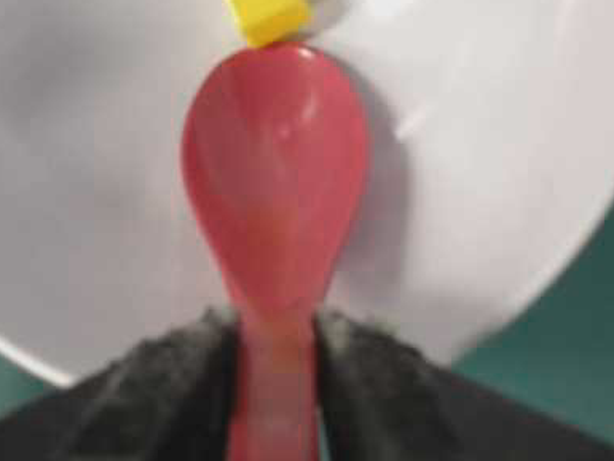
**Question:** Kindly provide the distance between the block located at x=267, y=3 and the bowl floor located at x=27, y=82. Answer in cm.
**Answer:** 5.0 cm

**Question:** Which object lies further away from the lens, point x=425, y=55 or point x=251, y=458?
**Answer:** point x=425, y=55

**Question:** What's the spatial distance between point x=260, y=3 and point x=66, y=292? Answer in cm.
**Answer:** 6.8 cm

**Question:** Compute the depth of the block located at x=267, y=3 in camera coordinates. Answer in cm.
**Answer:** 20.5 cm

